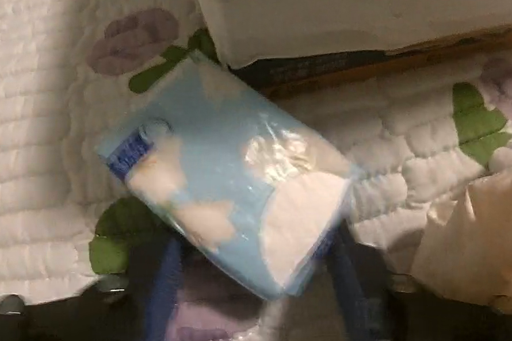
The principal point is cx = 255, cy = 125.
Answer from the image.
quick one: x, y, z of the light blue tissue pack from the camera in millimetres? axes x forward, y right, z up.
(100, 1, -18)
